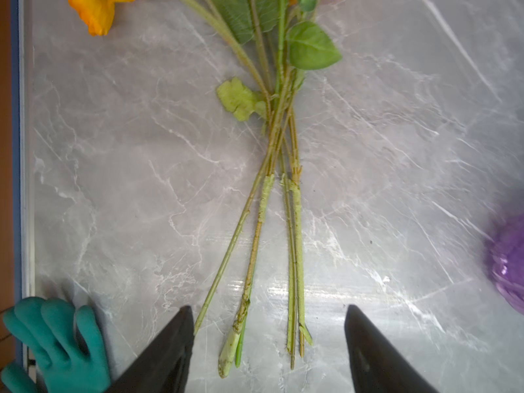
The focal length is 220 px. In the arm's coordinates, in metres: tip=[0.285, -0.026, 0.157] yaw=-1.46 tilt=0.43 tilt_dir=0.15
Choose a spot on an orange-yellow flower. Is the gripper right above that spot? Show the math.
Orange-yellow flower: at (93, 15)
Spot straight below the gripper: (273, 236)
Gap right in the image ≈ -0.161 m
Gap up in the image ≈ 0.196 m
Image right, in the arm's axes = (cos(yaw), sin(yaw)) = (cos(-1.46), sin(-1.46)) = (0.111, -0.994)
Image up, in the arm's axes = (-sin(yaw), cos(yaw)) = (0.994, 0.111)
Move = gap right × image right + gap up × image up = -0.161 × (0.111, -0.994) + 0.196 × (0.994, 0.111) = (0.177, 0.182) m
Goal = tip + move = (0.285, -0.026) + (0.177, 0.182) = (0.462, 0.156) m
Length of the move = √(0.177² + 0.182²) = 0.254 m
Lined up (within 0.02 m)? 0.254 ≥ 0.02, so no
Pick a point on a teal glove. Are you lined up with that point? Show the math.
Teal glove: at (38, 321)
Spot straight below the gripper: (273, 236)
Gap right in the image ≈ -0.243 m
Gap up in the image ≈ -0.079 m
Image right, in the arm's axes = (cos(yaw), sin(yaw)) = (cos(-1.46), sin(-1.46)) = (0.111, -0.994)
Image up, in the arm's axes = (-sin(yaw), cos(yaw)) = (0.994, 0.111)
Move = gap right × image right + gap up × image up = -0.243 × (0.111, -0.994) + (-0.079) × (0.994, 0.111) = (-0.105, 0.233) m
Goal = tip + move = (0.285, -0.026) + (-0.105, 0.233) = (0.180, 0.207) m
Length of the move = √((-0.105)² + 0.233²) = 0.256 m
Lined up (within 0.02 m)? 0.256 ≥ 0.02, so no
